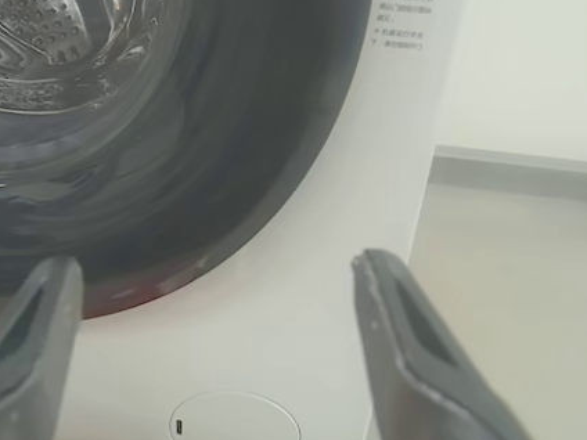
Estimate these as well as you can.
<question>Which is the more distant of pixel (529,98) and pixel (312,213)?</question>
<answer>Pixel (529,98).</answer>
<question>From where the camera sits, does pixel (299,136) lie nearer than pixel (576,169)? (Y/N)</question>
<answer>Y.</answer>
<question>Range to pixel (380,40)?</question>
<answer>37.9 cm.</answer>
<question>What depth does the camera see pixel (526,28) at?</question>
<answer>95.4 cm.</answer>
